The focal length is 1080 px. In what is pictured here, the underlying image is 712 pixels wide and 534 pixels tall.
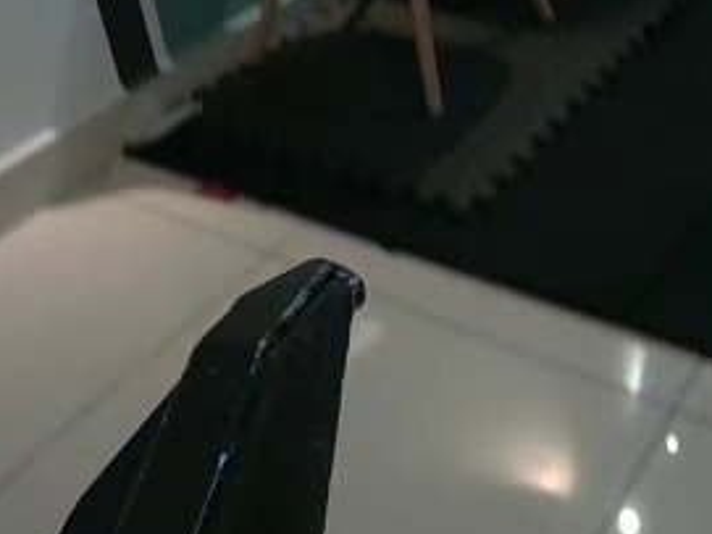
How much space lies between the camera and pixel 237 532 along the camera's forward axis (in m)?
0.078

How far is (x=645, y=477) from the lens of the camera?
1029 millimetres

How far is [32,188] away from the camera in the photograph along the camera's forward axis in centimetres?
146.8

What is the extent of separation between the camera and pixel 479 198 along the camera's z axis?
4.461 feet

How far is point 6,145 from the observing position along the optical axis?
143.4cm

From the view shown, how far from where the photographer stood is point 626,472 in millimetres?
1035

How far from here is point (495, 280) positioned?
125.3cm

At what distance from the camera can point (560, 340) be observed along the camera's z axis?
117.2 centimetres

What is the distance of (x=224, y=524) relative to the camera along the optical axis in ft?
0.255
